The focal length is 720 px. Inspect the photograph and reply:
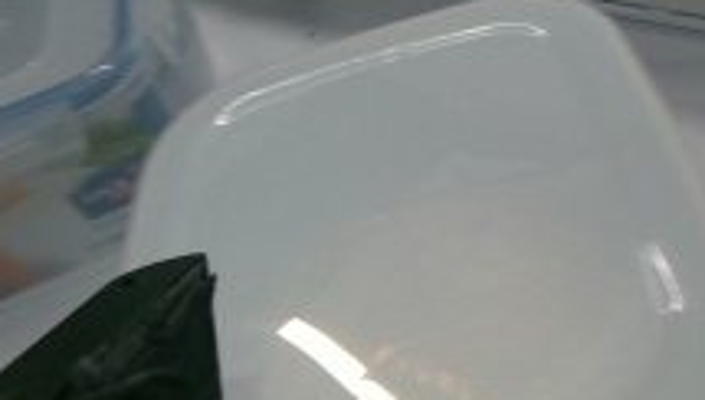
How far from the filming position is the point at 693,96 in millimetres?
216

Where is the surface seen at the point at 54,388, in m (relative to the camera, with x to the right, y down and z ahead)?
(-0.026, 0.017, 0.066)

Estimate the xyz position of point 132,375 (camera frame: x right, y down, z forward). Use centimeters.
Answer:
(-2.2, 1.8, 7.5)

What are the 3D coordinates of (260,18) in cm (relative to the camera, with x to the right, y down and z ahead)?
(-3.9, -8.1, 33.3)

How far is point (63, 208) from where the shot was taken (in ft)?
0.759

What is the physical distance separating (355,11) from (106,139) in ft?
0.438

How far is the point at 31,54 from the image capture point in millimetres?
227

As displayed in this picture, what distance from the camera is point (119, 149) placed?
0.221 meters

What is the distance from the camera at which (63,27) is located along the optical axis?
0.757 feet

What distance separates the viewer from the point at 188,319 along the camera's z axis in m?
0.086

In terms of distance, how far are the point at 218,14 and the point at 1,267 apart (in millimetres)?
157

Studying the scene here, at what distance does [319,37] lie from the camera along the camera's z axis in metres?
0.307

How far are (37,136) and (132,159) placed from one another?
0.085ft

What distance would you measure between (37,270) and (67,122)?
65 millimetres

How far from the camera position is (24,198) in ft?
0.735

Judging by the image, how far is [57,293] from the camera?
259 millimetres

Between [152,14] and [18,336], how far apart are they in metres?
0.115
